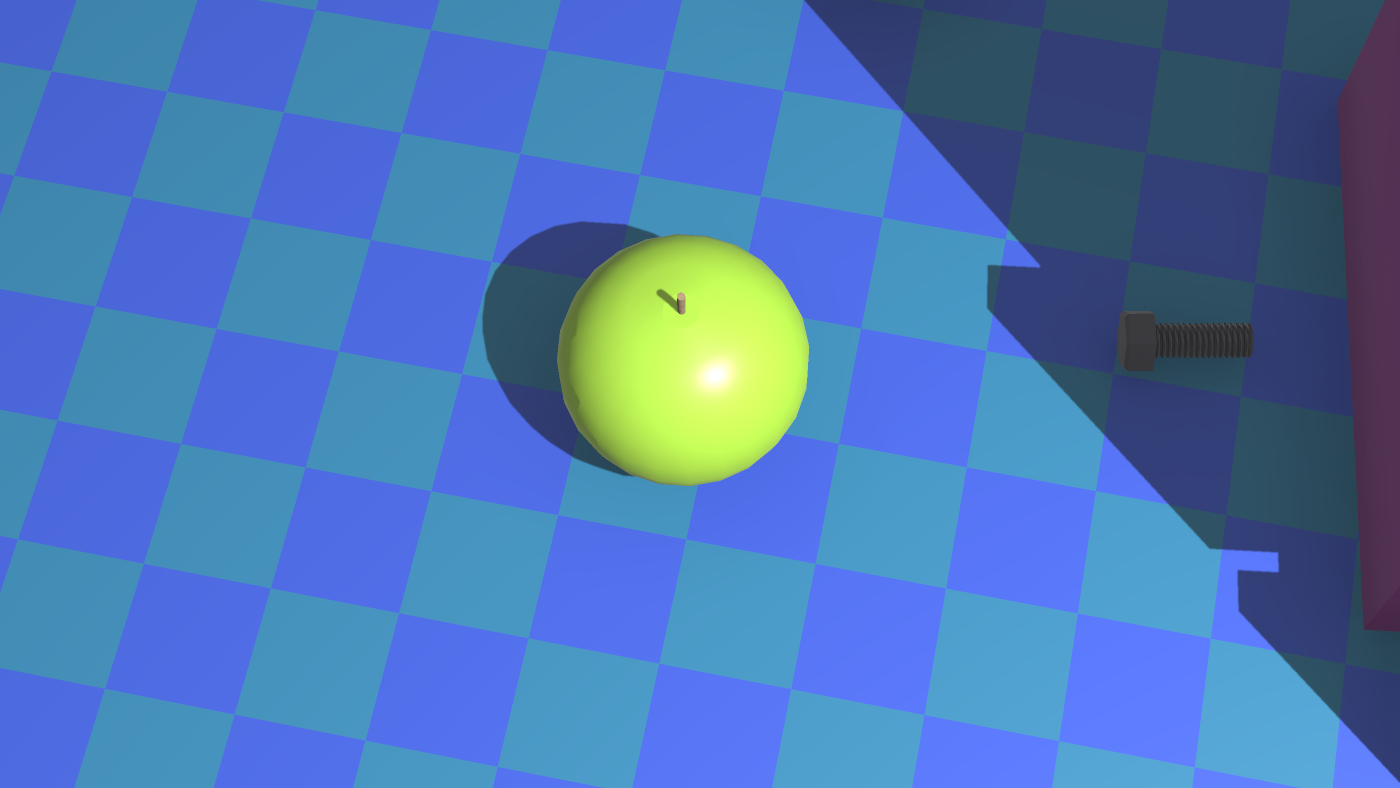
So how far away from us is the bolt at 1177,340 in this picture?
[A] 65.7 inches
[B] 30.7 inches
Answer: [B] 30.7 inches
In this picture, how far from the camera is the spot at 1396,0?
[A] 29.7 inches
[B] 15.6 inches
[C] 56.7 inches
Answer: [A] 29.7 inches
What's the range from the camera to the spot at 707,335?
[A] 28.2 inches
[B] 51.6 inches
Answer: [A] 28.2 inches
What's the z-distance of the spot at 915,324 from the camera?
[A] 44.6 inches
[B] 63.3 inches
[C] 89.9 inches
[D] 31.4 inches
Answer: [D] 31.4 inches
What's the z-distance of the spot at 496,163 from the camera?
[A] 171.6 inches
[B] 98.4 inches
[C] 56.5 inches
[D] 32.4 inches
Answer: [D] 32.4 inches
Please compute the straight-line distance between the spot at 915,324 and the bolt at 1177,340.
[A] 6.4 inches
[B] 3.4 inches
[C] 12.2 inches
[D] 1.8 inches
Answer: [B] 3.4 inches
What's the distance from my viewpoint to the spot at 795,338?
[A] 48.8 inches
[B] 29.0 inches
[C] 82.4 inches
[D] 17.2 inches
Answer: [B] 29.0 inches
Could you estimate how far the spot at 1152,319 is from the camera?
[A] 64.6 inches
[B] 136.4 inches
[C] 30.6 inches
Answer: [C] 30.6 inches
